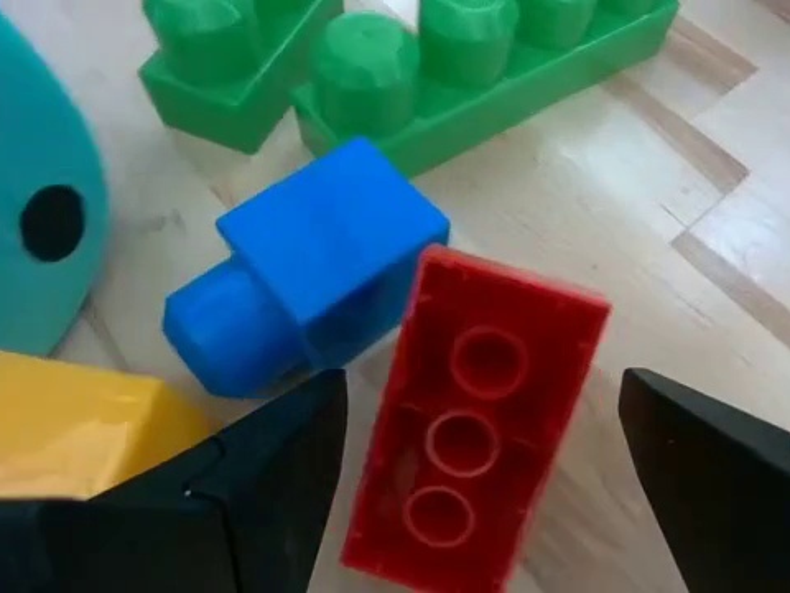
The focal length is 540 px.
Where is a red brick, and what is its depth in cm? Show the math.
Pixel: (474, 430)
Edges: (381, 404), (554, 458)
Span in the image = √((554 − 381)² + (458 − 404)²) = 181 px
Actual span ≈ 3.1 cm
Depth = focal length × actual span / span in the image = 540 × 3.1 / 181 = 9.2 cm
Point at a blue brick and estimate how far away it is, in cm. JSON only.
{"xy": [311, 272], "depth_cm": 10.4}
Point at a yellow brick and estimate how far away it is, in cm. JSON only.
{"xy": [38, 430], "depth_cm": 8.7}
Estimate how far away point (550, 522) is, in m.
0.116
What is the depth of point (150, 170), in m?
0.150
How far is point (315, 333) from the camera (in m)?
0.105
